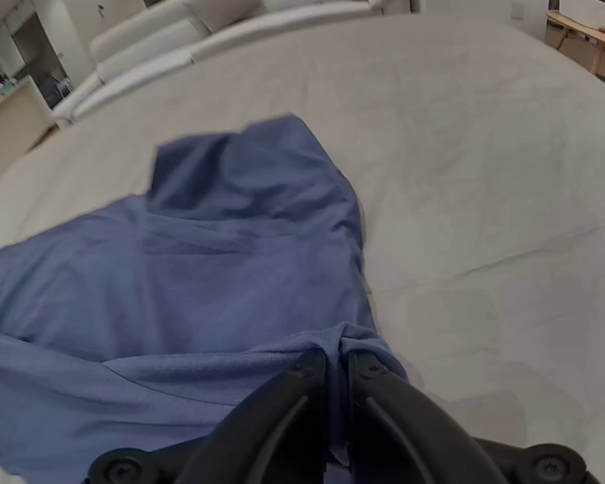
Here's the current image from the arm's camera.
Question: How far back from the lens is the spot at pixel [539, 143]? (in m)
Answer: The spot at pixel [539, 143] has a depth from the camera of 0.212m.

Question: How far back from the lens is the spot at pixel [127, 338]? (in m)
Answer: The spot at pixel [127, 338] has a depth from the camera of 0.162m.

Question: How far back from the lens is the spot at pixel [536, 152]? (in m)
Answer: The spot at pixel [536, 152] has a depth from the camera of 0.207m.

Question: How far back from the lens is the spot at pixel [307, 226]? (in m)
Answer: The spot at pixel [307, 226] has a depth from the camera of 0.184m.

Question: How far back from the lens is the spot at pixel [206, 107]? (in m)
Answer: The spot at pixel [206, 107] has a depth from the camera of 0.430m.

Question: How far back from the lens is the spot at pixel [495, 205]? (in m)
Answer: The spot at pixel [495, 205] has a depth from the camera of 0.189m.

